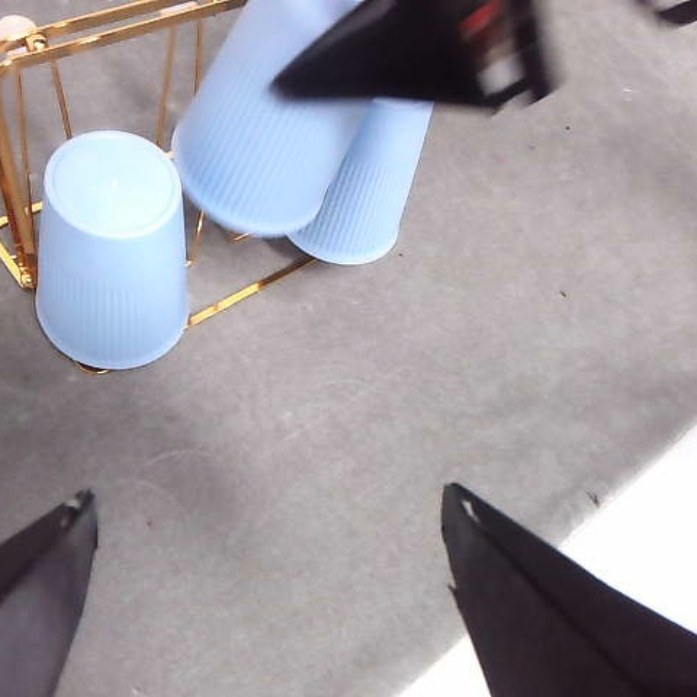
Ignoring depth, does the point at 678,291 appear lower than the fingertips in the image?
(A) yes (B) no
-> B
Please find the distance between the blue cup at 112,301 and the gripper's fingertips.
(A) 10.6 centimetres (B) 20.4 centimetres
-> B
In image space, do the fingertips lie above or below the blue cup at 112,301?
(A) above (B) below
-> B
